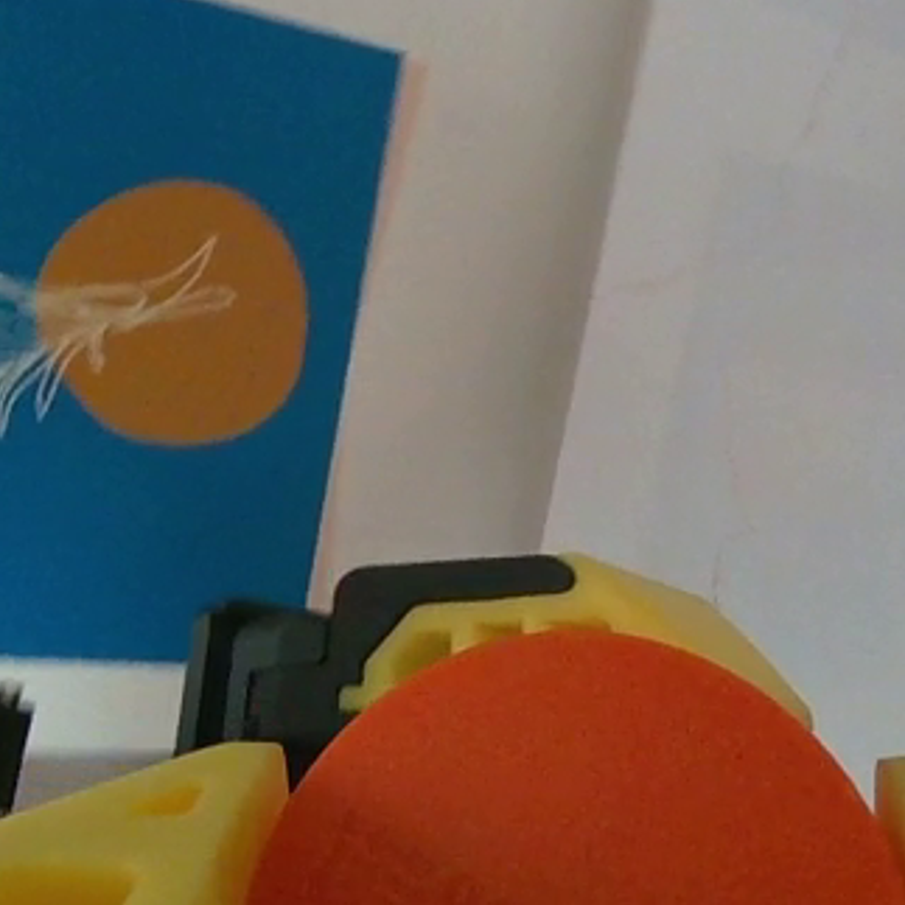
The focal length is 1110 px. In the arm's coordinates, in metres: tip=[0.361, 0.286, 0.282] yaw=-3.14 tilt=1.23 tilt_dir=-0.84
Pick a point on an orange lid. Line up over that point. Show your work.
Orange lid: pixel (570, 861)
Where the gripper would land: (584, 805)
Gap right in the picture ~ 0.013 m
Gap up in the picture ~ -0.003 m
Picture right, in the arm's axes = (cos(yaw), sin(yaw)) = (cos(-3.14), sin(-3.14)) = (-1.000, -0.002)
Picture up, in the arm's axes = (-sin(yaw), cos(yaw)) = (0.002, -1.000)
Move = gap right * picture right + gap up * picture up = 0.013 * (-1.000, -0.002) + (-0.003) * (0.002, -1.000) = (-0.013, 0.003) m
Target = tip + move = (0.361, 0.286) + (-0.013, 0.003) = (0.348, 0.289) m
Length of the move = sqrt((-0.013)**2 + 0.003**2) = 0.013 m
Already lined up (within 0.02 m)? 0.013 < 0.02, so yes
